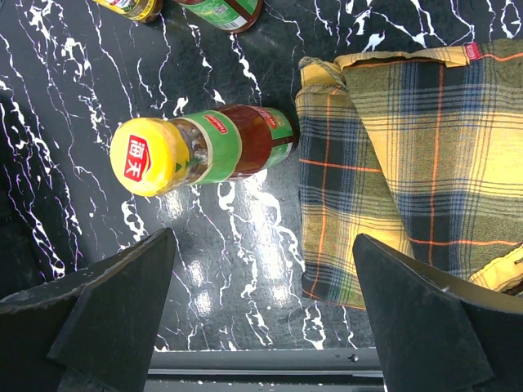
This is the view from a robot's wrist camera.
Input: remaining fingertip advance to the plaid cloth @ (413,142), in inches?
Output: 3.7 inches
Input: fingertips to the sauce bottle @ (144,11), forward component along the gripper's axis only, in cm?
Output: 24.1 centimetres
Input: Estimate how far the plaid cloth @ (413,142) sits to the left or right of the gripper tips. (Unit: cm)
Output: 10.7 centimetres right
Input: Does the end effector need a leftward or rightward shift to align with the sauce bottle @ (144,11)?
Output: Left
